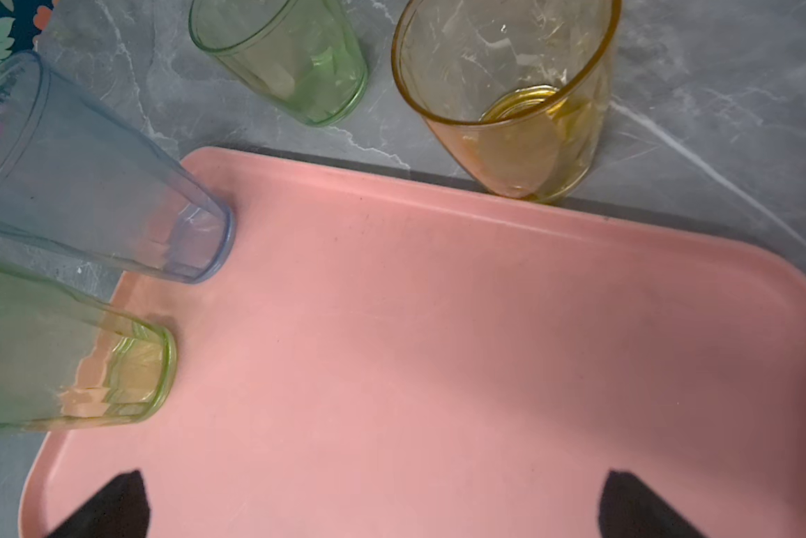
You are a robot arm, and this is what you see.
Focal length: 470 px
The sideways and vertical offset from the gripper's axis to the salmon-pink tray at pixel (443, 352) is 4 centimeters right and 7 centimeters down.
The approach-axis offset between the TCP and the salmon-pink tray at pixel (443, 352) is 12 centimeters.
